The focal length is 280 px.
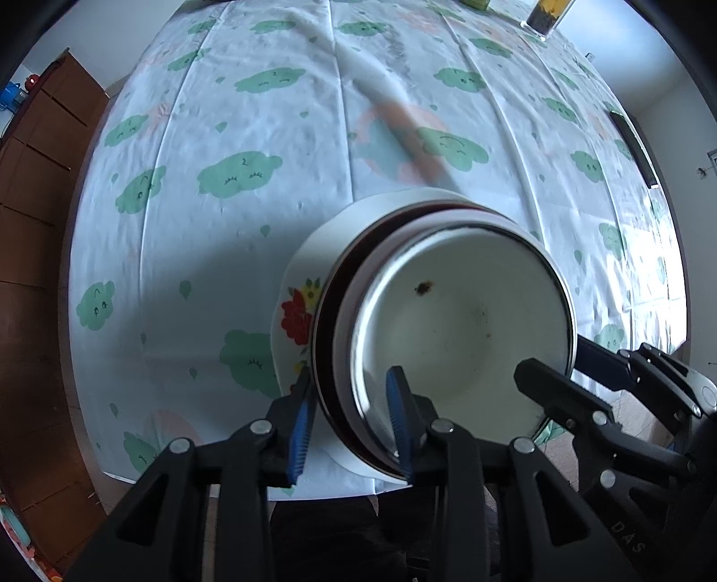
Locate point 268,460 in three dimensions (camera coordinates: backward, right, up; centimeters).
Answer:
(-6.6, -2.3, -4.4)

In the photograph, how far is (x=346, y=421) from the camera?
95 mm

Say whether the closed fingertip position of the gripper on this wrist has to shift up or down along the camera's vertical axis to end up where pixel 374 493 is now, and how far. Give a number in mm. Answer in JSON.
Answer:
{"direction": "down", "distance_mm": 112}

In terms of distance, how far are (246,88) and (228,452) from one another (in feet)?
0.982

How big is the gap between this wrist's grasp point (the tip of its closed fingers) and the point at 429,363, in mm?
44

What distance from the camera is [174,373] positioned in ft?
0.582

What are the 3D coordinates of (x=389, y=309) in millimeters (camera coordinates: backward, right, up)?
(-137, 19, -2)

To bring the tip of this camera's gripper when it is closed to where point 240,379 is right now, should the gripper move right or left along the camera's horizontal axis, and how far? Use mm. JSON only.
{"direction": "left", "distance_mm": 78}

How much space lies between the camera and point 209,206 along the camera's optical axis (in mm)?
187

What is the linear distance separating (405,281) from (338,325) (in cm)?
5.4

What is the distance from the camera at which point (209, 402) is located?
17.7 cm

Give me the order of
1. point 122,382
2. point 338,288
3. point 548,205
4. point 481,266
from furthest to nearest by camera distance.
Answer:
point 548,205
point 122,382
point 481,266
point 338,288

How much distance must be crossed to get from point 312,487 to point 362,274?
6.78 inches

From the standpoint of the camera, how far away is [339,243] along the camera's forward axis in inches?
5.66

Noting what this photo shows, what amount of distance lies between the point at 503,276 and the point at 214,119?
0.271m

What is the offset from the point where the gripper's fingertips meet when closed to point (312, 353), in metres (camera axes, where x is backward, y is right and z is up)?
(0.032, -0.014, 0.017)

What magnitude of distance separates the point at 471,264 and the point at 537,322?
0.045 m

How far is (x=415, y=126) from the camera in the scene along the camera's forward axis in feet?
0.632

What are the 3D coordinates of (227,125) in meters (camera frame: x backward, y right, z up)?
(-0.192, -0.112, 0.165)

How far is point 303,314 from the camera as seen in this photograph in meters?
0.142

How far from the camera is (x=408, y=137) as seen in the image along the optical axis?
19.3cm

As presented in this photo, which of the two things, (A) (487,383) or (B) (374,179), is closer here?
(A) (487,383)

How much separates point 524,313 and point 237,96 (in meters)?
0.299

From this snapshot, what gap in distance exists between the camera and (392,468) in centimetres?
9.7

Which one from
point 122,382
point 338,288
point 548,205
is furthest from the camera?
point 548,205

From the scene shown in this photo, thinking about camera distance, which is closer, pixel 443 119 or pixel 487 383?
pixel 487 383

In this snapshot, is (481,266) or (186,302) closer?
(481,266)
